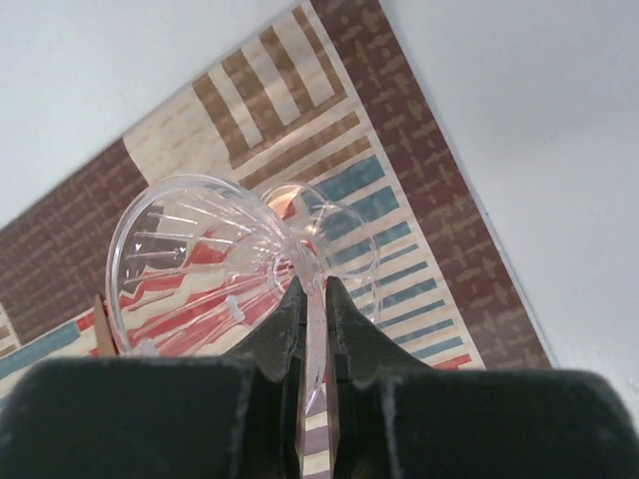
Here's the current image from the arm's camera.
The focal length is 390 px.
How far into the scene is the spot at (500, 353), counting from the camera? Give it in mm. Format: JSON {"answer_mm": 195}
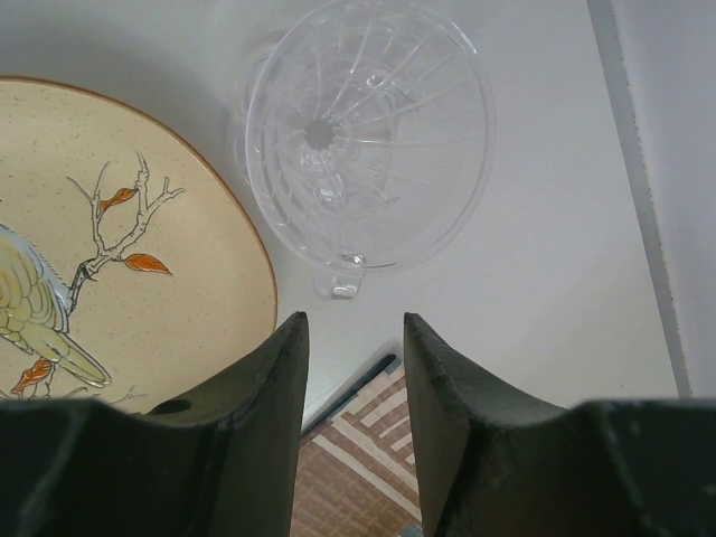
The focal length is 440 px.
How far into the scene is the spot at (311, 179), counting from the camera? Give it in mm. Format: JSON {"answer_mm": 245}
